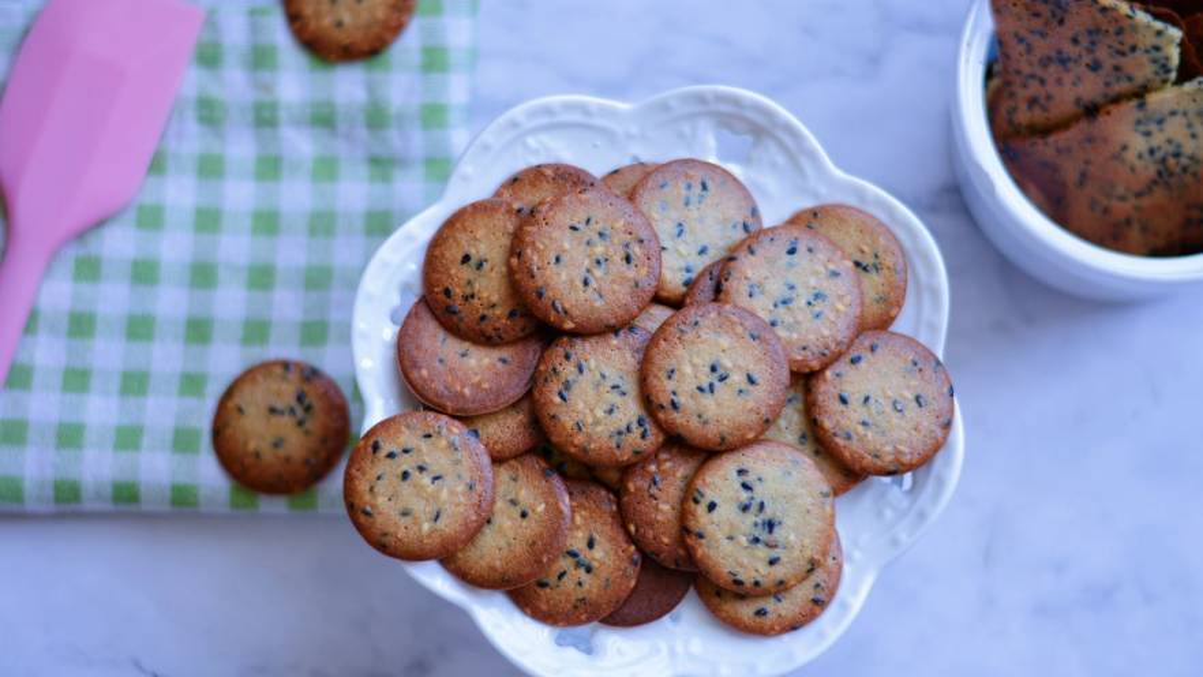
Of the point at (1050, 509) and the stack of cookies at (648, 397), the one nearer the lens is the stack of cookies at (648, 397).
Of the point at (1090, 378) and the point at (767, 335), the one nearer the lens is the point at (767, 335).
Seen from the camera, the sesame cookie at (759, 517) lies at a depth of 58.2 cm.
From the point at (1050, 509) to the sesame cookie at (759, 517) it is 15.3 cm.
